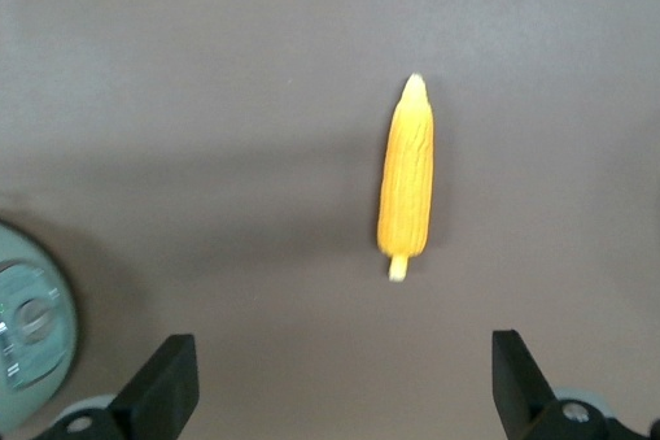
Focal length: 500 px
The lateral offset of the corn seen at (409,158) from the gripper fingertips is 0.043 meters to the right.
The corn seen at (409,158) is at a depth of 0.489 meters.
To line the gripper up with the corn seen at (409,158) in its own frame, it must move 0.018 meters up.
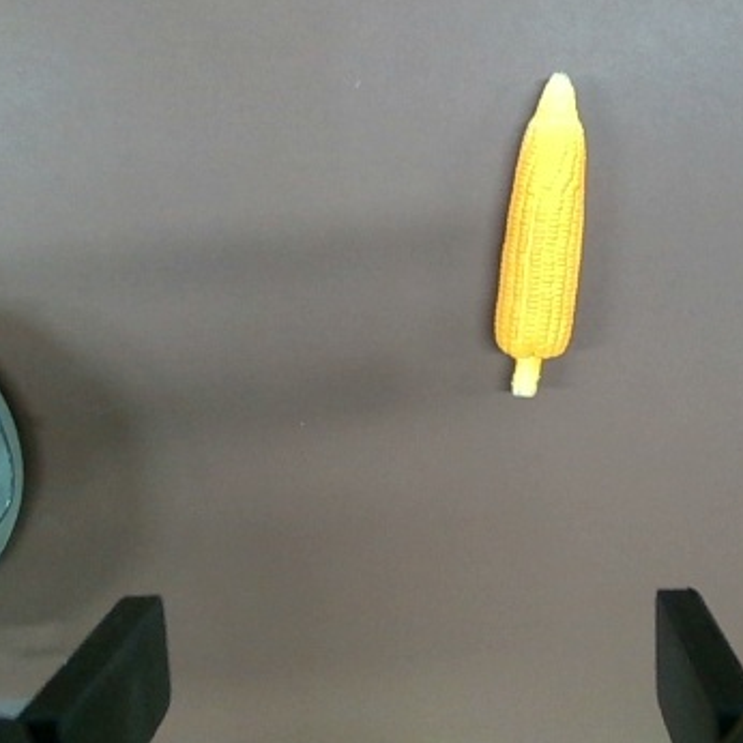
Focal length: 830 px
The lateral offset of the corn seen at (542,248) from the gripper fingertips is 0.060 meters to the right.
The corn seen at (542,248) is at a depth of 0.522 meters.
To line the gripper up with the corn seen at (542,248) in its own frame, it must move 0.050 meters up.
